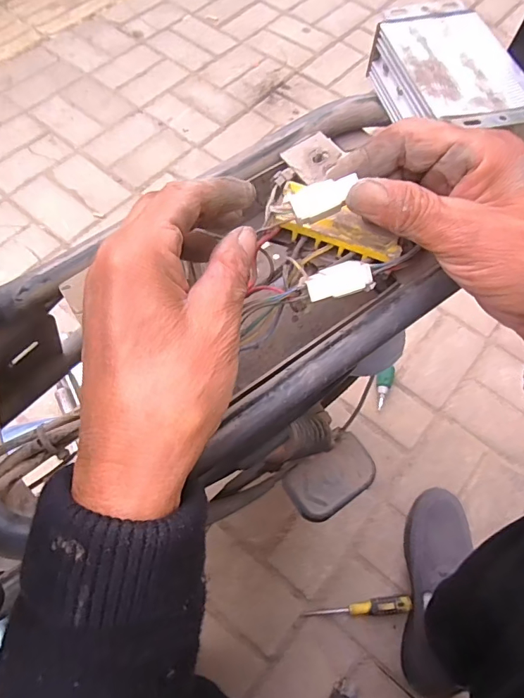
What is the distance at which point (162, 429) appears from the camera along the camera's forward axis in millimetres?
156

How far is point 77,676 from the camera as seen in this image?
5.74 inches

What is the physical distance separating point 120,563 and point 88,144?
116.1 cm

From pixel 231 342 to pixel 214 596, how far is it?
631 millimetres

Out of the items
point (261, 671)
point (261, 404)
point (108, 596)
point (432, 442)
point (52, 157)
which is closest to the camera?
point (108, 596)

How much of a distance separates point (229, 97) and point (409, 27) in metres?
1.010

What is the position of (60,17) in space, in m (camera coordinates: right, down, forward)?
(-0.601, -0.992, 1.331)

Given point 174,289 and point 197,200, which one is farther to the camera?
point 197,200

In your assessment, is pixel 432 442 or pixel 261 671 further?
pixel 432 442

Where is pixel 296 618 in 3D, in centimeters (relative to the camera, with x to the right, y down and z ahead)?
(5.4, 41.5, 68.6)

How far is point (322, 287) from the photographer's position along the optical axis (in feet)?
0.773

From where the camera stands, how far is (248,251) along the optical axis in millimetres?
212

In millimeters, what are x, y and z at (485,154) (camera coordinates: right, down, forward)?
(100, -87, 199)

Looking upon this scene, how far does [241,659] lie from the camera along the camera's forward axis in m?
0.650

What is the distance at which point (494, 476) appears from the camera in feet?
2.588

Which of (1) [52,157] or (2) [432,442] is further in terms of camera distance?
(1) [52,157]

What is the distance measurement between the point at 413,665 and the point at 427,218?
69.0cm

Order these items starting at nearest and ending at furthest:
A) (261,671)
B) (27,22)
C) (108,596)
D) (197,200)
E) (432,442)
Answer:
(108,596) < (197,200) < (261,671) < (432,442) < (27,22)

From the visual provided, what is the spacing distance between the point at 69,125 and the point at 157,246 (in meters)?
1.167

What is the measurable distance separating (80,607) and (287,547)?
640 millimetres

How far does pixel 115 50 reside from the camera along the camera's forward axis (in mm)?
1246

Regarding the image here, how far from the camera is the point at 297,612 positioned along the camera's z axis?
2.261 ft

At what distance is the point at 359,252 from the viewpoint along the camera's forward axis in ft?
0.825
